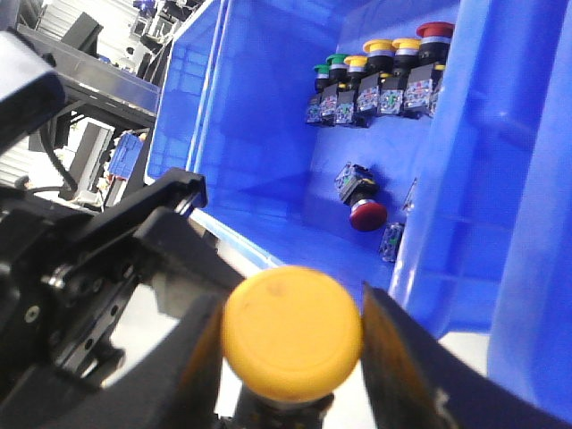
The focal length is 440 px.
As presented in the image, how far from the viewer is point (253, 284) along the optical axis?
0.108 meters

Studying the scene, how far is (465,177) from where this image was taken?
0.183 m

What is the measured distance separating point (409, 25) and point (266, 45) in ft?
0.590

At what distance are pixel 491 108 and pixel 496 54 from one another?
0.072 ft

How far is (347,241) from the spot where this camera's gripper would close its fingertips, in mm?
352

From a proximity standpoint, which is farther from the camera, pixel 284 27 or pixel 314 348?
pixel 284 27

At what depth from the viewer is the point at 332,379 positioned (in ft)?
0.318

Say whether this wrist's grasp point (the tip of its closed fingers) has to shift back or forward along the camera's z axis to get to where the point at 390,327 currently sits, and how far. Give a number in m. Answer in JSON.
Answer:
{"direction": "back", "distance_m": 0.026}

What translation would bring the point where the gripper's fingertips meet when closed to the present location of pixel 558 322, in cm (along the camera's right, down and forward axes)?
(7.7, 0.2, 1.0)

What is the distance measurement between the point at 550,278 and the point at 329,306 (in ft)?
0.229

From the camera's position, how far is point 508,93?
0.187 meters

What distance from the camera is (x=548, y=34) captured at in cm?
19.1

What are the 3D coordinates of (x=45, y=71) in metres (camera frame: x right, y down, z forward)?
(-0.083, -0.045, 0.151)

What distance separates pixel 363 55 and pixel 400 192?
0.517 ft

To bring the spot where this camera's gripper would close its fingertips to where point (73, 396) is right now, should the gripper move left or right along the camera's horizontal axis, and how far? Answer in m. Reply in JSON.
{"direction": "left", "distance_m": 0.066}

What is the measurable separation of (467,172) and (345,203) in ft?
0.886

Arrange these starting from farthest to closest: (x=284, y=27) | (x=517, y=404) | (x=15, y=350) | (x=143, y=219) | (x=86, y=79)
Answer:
1. (x=86, y=79)
2. (x=284, y=27)
3. (x=143, y=219)
4. (x=15, y=350)
5. (x=517, y=404)

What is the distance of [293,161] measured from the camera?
0.576m

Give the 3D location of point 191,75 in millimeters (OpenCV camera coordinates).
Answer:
(-201, -264, 898)

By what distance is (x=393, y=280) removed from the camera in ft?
0.618

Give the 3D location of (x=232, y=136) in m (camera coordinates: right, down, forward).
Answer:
(-0.071, -0.085, 0.544)

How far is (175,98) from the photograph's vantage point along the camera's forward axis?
0.895 metres

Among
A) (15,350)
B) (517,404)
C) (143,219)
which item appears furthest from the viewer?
(143,219)

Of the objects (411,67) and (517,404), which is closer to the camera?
(517,404)

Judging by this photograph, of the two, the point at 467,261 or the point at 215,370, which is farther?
the point at 467,261

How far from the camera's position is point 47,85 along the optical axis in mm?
154

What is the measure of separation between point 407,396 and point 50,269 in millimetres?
127
